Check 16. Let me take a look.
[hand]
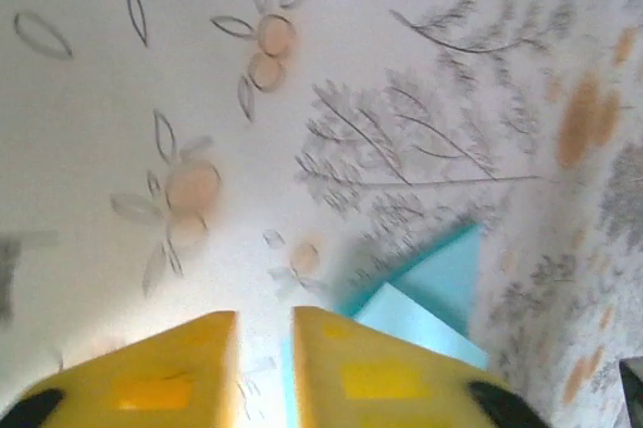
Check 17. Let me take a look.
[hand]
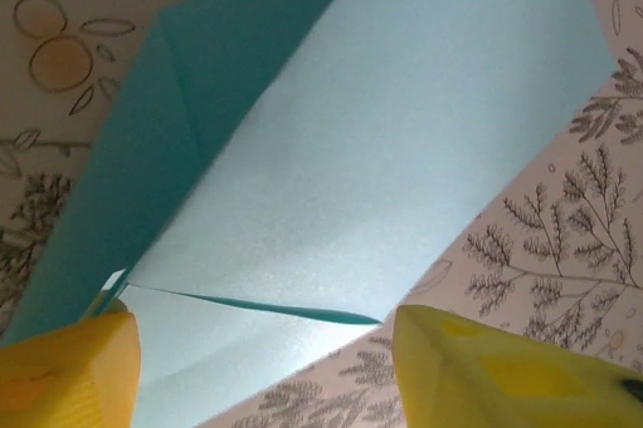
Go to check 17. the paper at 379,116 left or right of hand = right
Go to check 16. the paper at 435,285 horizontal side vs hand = right
